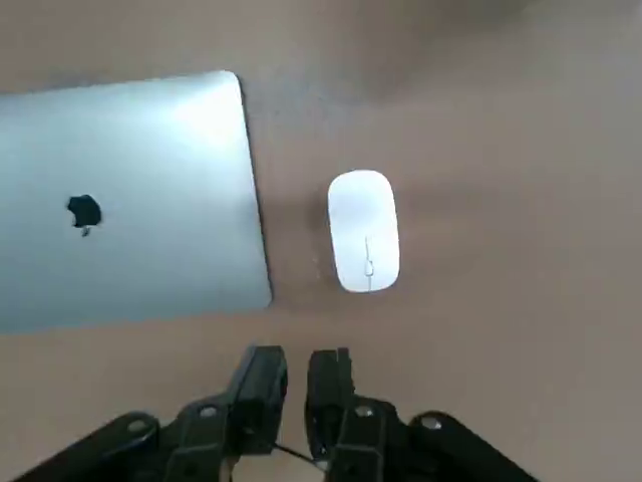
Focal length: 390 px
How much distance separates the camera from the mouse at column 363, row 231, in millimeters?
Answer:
The mouse at column 363, row 231 sits about 348 millimeters away.
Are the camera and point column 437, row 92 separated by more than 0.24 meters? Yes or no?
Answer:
Yes.
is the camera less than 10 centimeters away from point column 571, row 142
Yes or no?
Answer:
No.
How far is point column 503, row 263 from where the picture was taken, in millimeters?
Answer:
Close to 370 millimeters.
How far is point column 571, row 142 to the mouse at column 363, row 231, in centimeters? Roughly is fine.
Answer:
Straight line: 20 centimeters.
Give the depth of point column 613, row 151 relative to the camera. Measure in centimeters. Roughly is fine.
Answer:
Maybe 35 centimeters.
